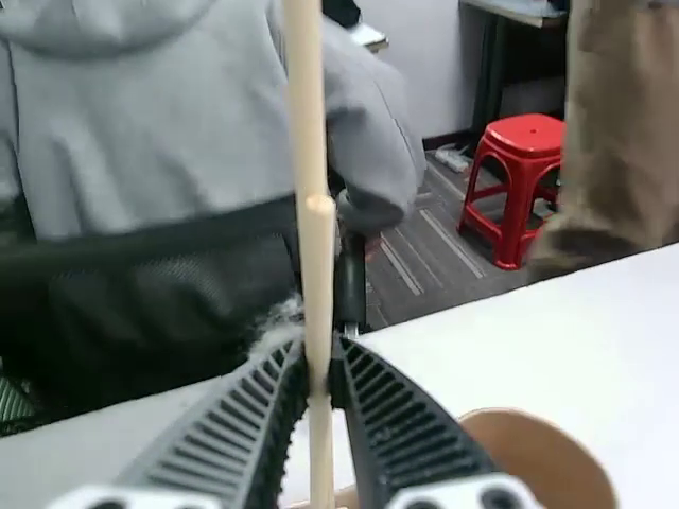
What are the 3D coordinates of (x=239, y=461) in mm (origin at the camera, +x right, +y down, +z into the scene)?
(-18, 36, 85)

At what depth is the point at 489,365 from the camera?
465 mm

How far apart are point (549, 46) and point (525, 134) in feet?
3.392

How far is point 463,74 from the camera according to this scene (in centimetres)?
257.6

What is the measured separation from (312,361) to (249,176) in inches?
16.47

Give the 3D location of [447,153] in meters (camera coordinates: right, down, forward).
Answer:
(0.597, -0.568, 2.660)

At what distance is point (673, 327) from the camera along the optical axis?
482 mm

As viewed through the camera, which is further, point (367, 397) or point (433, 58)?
point (433, 58)

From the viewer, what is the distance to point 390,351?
19.26 inches

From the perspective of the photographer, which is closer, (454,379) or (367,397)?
(367,397)

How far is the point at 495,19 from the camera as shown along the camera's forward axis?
2357mm

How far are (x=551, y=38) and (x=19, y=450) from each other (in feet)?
9.034

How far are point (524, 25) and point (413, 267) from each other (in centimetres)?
143.7

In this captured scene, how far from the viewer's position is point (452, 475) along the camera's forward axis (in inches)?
3.22

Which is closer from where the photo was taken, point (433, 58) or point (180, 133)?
point (180, 133)

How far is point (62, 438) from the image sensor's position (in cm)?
44.1

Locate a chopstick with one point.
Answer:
(305, 106)

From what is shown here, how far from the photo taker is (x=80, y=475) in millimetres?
410
